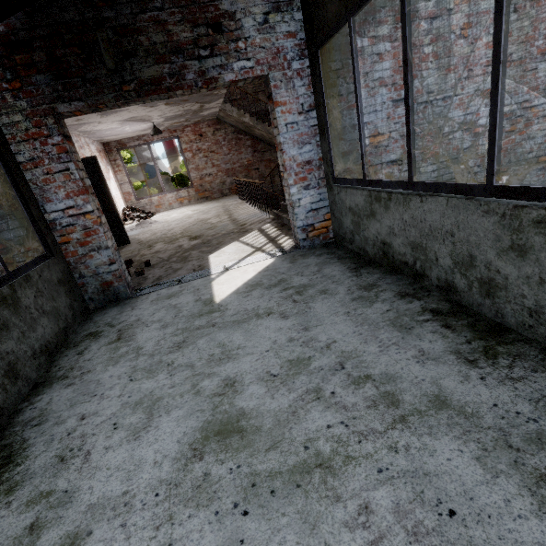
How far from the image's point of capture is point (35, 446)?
1.83 metres

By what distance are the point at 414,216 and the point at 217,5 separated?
305cm

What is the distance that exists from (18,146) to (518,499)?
464 centimetres

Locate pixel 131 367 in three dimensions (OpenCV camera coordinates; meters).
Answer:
(-1.15, 0.77, 2.40)

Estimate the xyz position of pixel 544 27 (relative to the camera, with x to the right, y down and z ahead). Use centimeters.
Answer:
(376, -340, 407)

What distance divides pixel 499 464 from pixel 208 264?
388 cm

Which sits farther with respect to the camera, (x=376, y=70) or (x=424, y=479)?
(x=376, y=70)

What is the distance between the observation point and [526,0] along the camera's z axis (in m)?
3.89

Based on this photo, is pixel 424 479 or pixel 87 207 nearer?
pixel 424 479

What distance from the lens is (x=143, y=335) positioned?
2.86 m

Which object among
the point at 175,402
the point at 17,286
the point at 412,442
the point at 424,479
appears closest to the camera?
the point at 424,479

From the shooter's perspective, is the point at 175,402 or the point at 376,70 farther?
the point at 376,70

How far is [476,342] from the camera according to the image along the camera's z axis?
187 cm

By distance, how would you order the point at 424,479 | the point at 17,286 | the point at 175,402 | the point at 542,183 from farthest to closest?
1. the point at 542,183
2. the point at 17,286
3. the point at 175,402
4. the point at 424,479

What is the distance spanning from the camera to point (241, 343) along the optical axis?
7.82 feet

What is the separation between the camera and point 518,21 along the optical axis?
3957 mm

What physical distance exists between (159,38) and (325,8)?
5.68 ft

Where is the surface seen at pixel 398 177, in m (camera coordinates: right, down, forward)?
(1.81, -1.38, 4.25)

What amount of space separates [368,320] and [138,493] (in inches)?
70.4

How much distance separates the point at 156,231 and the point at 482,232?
320 inches

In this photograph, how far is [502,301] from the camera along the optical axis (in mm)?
1922

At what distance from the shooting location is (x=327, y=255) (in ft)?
12.5

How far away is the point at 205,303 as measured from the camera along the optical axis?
128 inches
